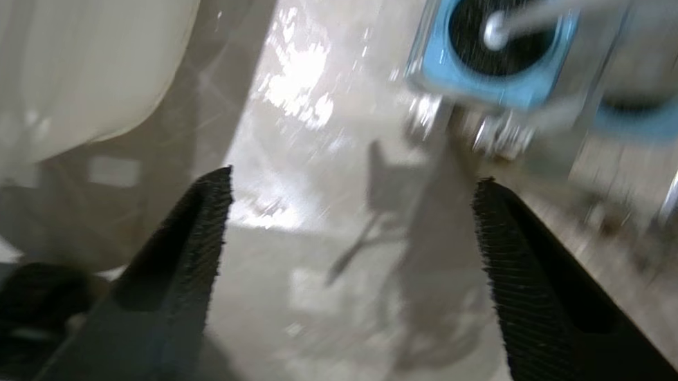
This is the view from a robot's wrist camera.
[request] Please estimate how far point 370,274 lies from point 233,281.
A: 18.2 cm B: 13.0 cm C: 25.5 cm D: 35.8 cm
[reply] A
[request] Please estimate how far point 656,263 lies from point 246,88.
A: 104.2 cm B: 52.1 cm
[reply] B
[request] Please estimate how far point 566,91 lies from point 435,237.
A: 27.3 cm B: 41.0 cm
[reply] A
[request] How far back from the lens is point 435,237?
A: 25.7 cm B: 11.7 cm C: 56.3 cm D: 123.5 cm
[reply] C
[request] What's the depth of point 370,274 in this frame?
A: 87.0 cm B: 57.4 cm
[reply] B
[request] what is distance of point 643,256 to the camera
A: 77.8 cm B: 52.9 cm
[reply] B
